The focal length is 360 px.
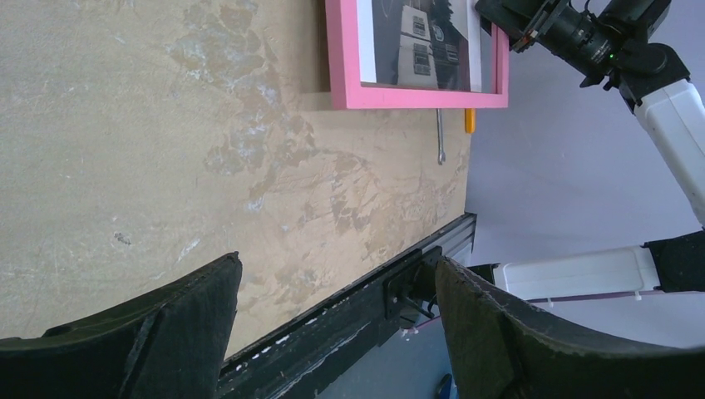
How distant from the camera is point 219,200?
11.77 inches

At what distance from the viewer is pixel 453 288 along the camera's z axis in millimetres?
120

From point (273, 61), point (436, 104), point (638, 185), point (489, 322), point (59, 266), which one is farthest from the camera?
point (638, 185)

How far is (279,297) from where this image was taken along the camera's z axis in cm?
37.6

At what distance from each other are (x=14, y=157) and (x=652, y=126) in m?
0.620

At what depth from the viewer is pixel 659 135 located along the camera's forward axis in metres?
0.442

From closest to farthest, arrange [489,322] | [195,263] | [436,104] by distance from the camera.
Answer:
[489,322] < [195,263] < [436,104]

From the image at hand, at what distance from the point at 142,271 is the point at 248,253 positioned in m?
0.094

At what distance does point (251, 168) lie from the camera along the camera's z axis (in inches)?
12.58

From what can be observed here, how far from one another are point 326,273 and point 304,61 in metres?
0.240

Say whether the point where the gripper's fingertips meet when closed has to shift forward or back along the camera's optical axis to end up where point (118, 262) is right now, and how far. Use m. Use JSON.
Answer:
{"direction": "forward", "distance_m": 0.095}

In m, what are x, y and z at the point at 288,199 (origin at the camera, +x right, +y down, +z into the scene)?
(-0.070, -0.003, 0.362)

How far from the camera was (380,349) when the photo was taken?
58.0cm

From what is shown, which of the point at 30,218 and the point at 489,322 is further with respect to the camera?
the point at 30,218

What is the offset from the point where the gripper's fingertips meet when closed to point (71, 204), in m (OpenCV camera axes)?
(-0.168, -0.023, 0.069)

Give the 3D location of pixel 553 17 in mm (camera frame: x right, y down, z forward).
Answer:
(259, -245, 469)

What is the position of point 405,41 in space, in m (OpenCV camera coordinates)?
(0.053, -0.183, 0.402)

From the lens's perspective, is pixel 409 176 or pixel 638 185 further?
pixel 638 185

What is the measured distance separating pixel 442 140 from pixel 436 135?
0.071 ft

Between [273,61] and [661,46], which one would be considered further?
[661,46]

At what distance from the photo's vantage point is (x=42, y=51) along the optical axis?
0.196 metres

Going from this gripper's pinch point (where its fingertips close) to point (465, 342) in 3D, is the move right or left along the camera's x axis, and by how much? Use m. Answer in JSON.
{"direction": "right", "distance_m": 0.040}

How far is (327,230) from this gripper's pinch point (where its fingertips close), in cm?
27.4

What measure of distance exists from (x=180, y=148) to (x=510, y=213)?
0.722 metres

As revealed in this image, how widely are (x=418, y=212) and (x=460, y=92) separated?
0.211m

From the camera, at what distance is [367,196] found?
0.474 meters

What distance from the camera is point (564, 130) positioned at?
2.319 ft
